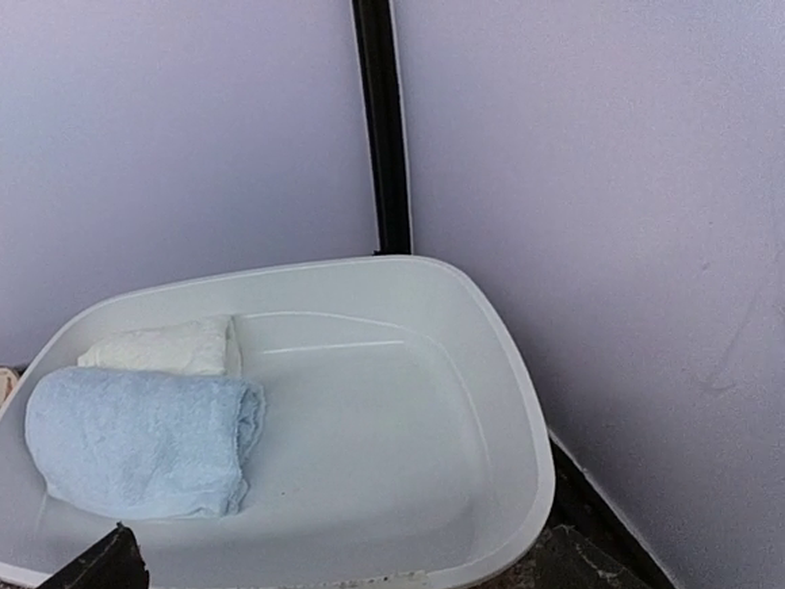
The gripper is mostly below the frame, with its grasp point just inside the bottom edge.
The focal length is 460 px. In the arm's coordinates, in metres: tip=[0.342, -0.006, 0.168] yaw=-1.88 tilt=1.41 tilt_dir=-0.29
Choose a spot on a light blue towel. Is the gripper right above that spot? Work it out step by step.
Light blue towel: at (127, 446)
Where the gripper would land: below the picture
Error right in the picture ≈ -0.152 m
Error up in the picture ≈ 0.132 m
Picture right, in the arm's axes = (cos(yaw), sin(yaw)) = (cos(-1.88), sin(-1.88)) = (-0.304, -0.953)
Picture up, in the arm's axes = (-sin(yaw), cos(yaw)) = (0.953, -0.304)
Move = error right × picture right + error up × picture up = -0.152 × (-0.304, -0.953) + 0.132 × (0.953, -0.304) = (0.172, 0.105) m
New position = tip + move = (0.342, -0.006) + (0.172, 0.105) = (0.514, 0.099) m
Distance to move = √(0.172² + 0.105²) = 0.202 m
Lined up (within 0.02 m)? 0.202 ≥ 0.02, so no
